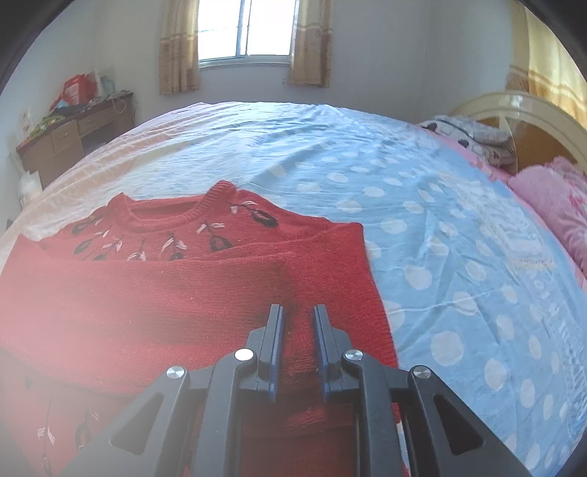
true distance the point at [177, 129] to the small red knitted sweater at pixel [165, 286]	568 millimeters
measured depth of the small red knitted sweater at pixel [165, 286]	133 millimeters
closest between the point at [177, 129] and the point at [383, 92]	The point at [177, 129]
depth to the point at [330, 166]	341 millimeters
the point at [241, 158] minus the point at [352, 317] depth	208 millimeters
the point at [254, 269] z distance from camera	148 millimeters
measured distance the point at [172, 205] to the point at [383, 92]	2134 millimeters
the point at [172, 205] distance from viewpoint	225 millimeters
